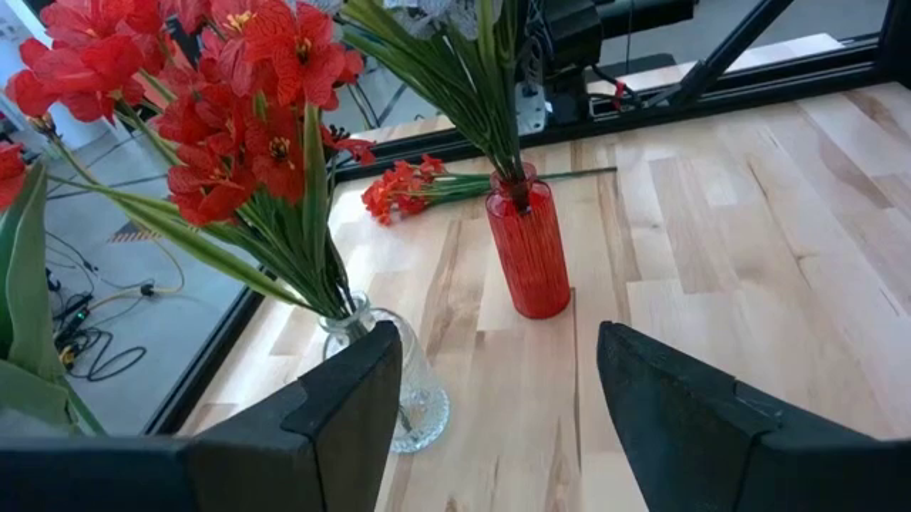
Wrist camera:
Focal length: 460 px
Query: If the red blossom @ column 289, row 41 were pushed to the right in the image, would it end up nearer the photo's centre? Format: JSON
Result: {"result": "yes"}
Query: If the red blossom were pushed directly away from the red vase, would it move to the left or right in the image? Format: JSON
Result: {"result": "left"}
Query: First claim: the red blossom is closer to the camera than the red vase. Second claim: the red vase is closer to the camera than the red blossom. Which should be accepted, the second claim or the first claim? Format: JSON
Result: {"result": "the first claim"}
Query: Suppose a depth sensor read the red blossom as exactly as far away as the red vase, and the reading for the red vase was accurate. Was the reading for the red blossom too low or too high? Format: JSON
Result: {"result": "too high"}
